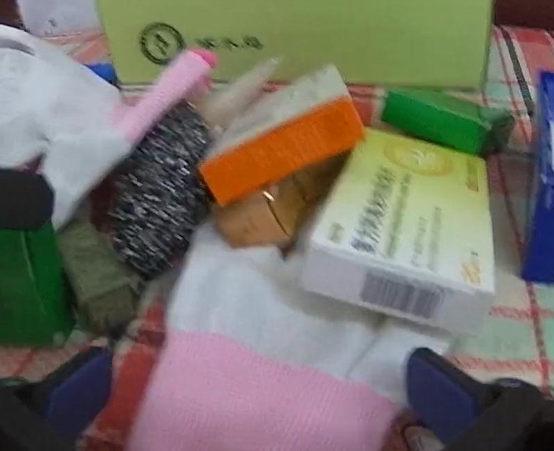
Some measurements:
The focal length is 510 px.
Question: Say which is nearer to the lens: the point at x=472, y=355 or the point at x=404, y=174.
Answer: The point at x=472, y=355

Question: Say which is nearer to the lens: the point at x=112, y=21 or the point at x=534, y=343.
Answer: The point at x=534, y=343

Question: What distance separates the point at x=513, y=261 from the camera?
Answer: 222 millimeters

